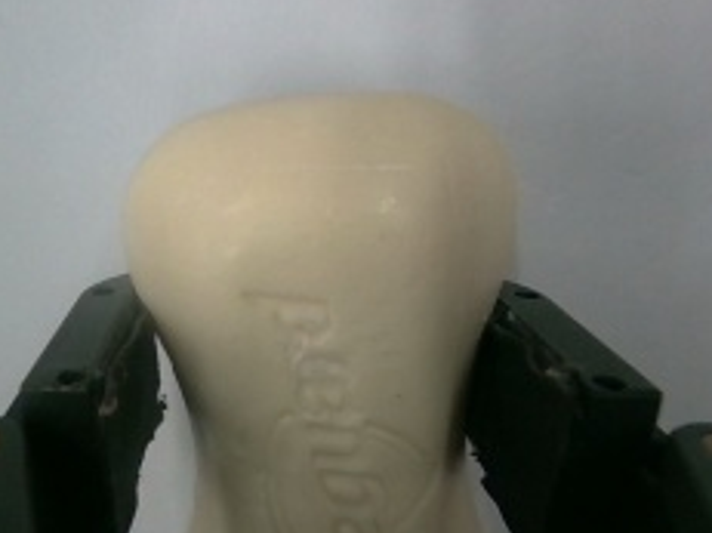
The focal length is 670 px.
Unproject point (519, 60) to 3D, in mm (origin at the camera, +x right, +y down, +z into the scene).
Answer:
(27, -35, 121)

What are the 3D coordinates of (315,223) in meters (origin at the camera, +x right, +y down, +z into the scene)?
(-0.004, -0.004, 0.064)

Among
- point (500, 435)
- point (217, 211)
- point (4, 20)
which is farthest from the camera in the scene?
point (4, 20)

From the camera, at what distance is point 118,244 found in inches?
4.64

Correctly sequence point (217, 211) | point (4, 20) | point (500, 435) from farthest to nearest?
point (4, 20)
point (500, 435)
point (217, 211)

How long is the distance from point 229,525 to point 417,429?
0.077ft

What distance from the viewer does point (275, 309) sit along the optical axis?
0.065 meters

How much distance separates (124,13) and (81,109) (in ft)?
0.060

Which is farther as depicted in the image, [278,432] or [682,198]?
[682,198]

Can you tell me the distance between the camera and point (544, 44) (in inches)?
4.78

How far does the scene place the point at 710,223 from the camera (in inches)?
5.03

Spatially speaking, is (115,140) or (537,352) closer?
(537,352)

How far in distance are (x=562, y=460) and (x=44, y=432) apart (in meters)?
0.053

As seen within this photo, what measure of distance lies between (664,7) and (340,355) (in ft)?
0.301

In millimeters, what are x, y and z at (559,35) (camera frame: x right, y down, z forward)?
(33, -39, 122)

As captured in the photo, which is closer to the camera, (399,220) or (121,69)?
(399,220)

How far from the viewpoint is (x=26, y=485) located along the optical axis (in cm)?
5.5

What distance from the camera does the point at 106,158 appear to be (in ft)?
0.380

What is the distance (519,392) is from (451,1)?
0.071 meters

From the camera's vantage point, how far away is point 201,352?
6.8cm

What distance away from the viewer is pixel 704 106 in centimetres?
12.5

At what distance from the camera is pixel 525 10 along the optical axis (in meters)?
0.120
